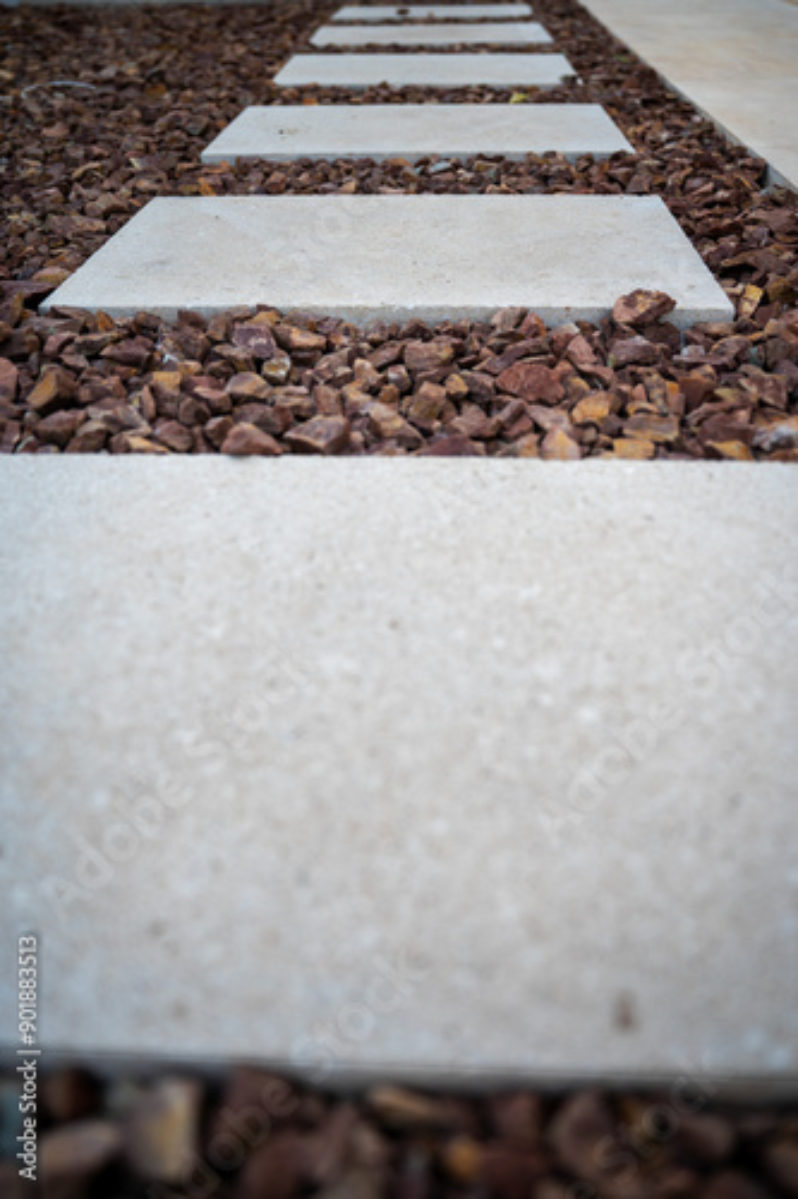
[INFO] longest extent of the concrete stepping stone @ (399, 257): 580 millimeters
